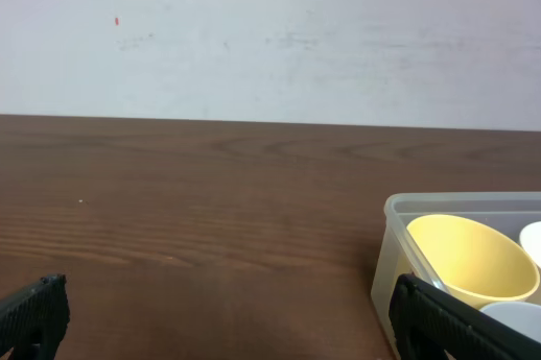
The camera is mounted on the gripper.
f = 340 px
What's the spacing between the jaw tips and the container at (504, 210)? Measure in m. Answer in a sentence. The fingertips are 0.277 meters from the container at (504, 210).
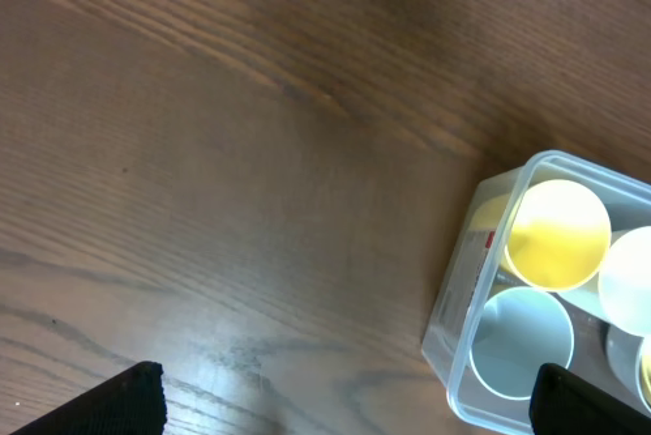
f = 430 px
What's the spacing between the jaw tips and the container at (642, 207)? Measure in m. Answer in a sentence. The fingertips are 0.300 meters from the container.
